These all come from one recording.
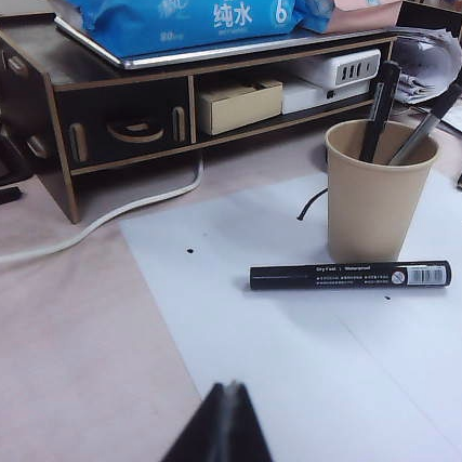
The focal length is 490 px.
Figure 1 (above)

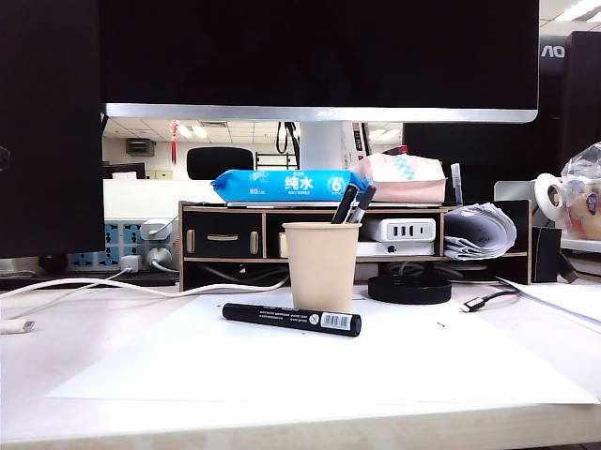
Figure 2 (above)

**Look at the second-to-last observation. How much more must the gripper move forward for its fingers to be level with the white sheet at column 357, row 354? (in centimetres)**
14.7

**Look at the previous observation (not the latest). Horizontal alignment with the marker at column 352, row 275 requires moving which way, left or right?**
right

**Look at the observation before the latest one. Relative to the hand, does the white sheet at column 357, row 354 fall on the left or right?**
right

